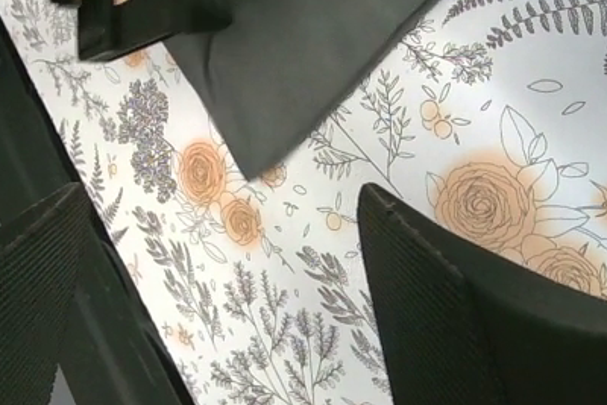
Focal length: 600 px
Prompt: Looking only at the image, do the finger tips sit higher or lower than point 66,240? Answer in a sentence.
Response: In the image, the finger tips appear higher than point 66,240.

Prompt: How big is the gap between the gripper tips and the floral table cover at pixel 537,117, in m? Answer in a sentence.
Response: It measures 0.157 m.

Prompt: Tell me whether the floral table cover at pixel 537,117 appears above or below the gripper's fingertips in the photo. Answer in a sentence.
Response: The floral table cover at pixel 537,117 appears above the gripper's fingertips in the photo.

